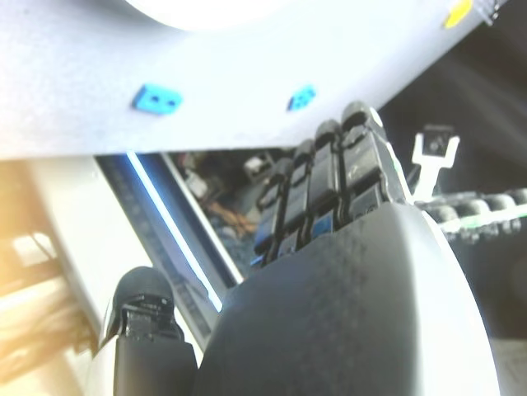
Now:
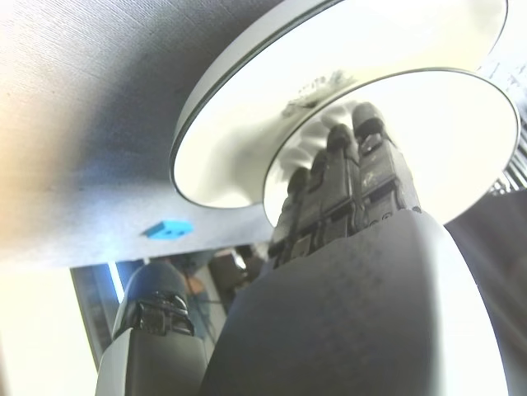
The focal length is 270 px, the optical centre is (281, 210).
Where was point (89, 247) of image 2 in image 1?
[87, 123]
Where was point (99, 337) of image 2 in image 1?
[152, 247]
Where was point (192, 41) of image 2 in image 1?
out of view
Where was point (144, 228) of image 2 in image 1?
[128, 96]
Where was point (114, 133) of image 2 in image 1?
out of view
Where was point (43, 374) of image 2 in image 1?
[114, 282]
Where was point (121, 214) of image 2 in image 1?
[91, 64]
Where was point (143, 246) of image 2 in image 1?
[145, 129]
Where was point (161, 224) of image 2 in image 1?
[145, 88]
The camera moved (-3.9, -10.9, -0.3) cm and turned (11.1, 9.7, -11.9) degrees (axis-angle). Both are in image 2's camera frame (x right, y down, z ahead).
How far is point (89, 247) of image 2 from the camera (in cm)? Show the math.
Same point in image 1: (87, 123)
Lens distortion: small
Corrected for the turn = (87, 123) rotated by (-11.1, -9.7, 11.9) degrees = (43, 124)
Parallax in y = 124 - 247 = -123 px
Pixels from centre = 124 - 210 = -86 px
Depth = (focal length * move down - pixels from centre * move ahead) / parallax = (270 * (-10.9) - (-86) * (-0.3)) / (-123) = (-2943 - 25.8) / (-123) = -2968.8 / (-123) = 24.1 cm
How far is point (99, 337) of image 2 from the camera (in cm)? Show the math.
Same point in image 1: (152, 247)
Lens distortion: small
Corrected for the turn = (152, 247) rotated by (-11.1, -9.7, 11.9) degrees = (72, 272)
Parallax in y = 272 - 337 = -65 px
Pixels from centre = 272 - 210 = 62 px
Depth = (focal length * move down - pixels from centre * move ahead) / parallax = (270 * (-10.9) - 62 * (-0.3)) / (-65) = (-2943 - (-18.6)) / (-65) = -2924.4 / (-65) = 45.0 cm
